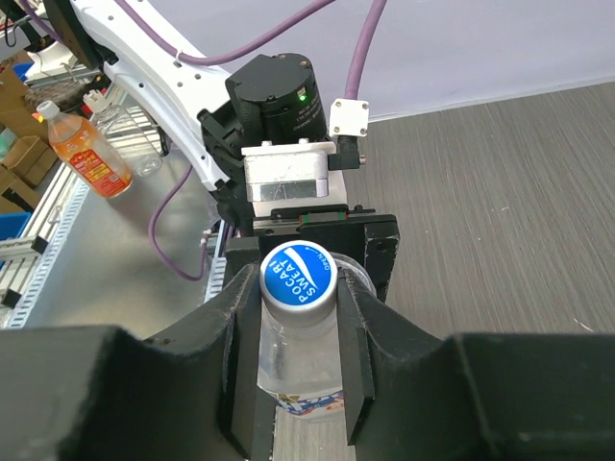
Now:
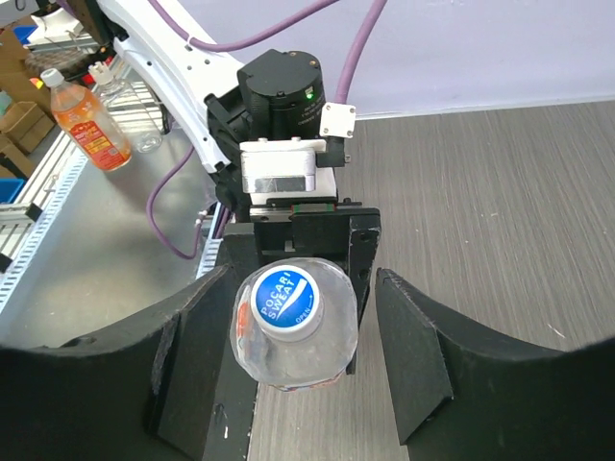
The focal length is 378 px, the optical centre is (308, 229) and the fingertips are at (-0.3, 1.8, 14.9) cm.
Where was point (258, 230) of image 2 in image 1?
[264, 245]
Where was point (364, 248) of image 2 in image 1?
[382, 258]
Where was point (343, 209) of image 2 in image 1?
[356, 217]
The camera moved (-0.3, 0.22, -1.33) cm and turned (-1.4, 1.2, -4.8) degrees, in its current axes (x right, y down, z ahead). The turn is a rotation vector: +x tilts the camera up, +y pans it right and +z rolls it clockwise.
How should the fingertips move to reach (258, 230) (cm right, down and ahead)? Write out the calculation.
Same point in image 1: (264, 245)
Lens distortion: small
Without the rotation = (264, 245) rotated by (1.4, -1.2, 4.8) degrees = (255, 232)
Parallax in x = 255 − 258 = -3 px, too small to triangulate
Depth ≈ 26.9 cm
Right of the camera = (x − centre x) × depth / focal length = (258 − 308) × 26.9 / 378 = -3.6 cm
Down from the camera = (y − centre y) × depth / focal length = (230 − 229) × 26.9 / 378 = 0.1 cm
Offset = (right, down, depth) − fingertips = (-3.6, 0.1, 26.9) − (-0.3, 1.8, 14.9) = (-3.3, -1.7, 12.0) cm
If I closed now, would that point be between the fingertips? no
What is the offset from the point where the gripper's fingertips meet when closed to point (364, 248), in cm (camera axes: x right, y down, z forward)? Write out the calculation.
Same point in image 1: (382, 258)
Lens distortion: small
Without the rotation = (382, 258) rotated by (1.4, -1.2, 4.8) degrees = (371, 254)
Parallax in x = 371 − 364 = 7 px, too small to triangulate
Depth ≈ 25.8 cm
Right of the camera = (x − centre x) × depth / focal length = (364 − 308) × 25.8 / 378 = 3.8 cm
Down from the camera = (y − centre y) × depth / focal length = (248 − 229) × 25.8 / 378 = 1.3 cm
Offset = (right, down, depth) − fingertips = (3.8, 1.3, 25.8) − (-0.3, 1.8, 14.9) = (4.1, -0.5, 10.9) cm
If I closed now, would that point be between the fingertips? no
